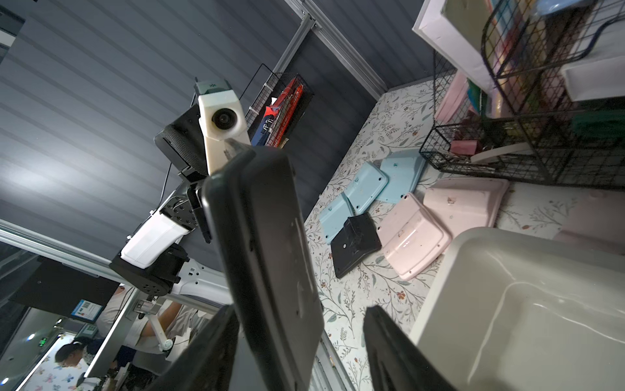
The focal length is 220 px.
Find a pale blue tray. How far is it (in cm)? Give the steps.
Position in the image: (369, 181)
Opposite edges: (351, 204), (379, 169)
Apparent size = √((379 − 351)² + (204 − 169)²) = 45 px
Real size ≈ 12.0 cm
Depth = focal length × real size / apparent size = 220 × 12.0 / 45 = 58.7 cm
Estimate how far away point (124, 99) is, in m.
0.656
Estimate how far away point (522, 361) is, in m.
0.261
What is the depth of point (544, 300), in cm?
26.9
